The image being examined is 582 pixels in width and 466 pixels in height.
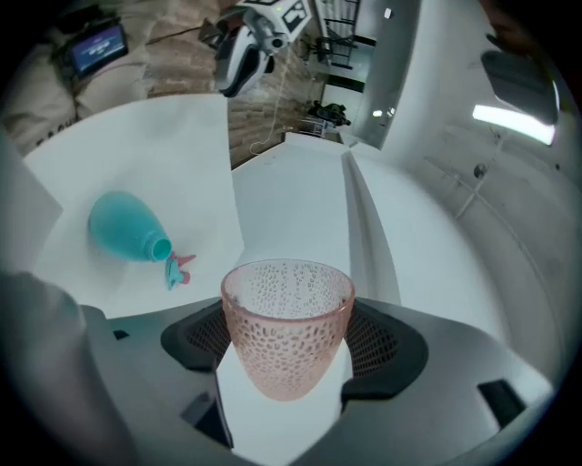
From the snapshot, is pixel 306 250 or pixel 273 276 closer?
pixel 273 276

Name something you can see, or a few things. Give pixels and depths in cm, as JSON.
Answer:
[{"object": "pink translucent dimpled cup", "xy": [285, 323], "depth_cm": 5.0}]

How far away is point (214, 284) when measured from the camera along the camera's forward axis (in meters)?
0.446

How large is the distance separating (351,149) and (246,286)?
3337 millimetres

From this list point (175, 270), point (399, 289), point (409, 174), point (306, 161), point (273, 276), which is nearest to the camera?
point (273, 276)

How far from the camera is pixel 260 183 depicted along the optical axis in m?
1.245

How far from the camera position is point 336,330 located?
6.1 cm

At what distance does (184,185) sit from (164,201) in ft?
0.188

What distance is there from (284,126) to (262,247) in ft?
9.102

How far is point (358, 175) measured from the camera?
153.7 cm

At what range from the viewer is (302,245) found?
0.793 m

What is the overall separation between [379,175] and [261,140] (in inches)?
69.19

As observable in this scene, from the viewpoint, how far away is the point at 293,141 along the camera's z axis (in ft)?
8.261

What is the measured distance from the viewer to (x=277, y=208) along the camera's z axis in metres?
1.004

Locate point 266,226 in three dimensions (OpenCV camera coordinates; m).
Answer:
(-0.147, -0.037, 0.864)

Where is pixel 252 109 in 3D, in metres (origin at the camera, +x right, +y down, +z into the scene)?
(-0.463, -1.505, 1.331)

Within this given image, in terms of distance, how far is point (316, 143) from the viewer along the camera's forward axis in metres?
2.503
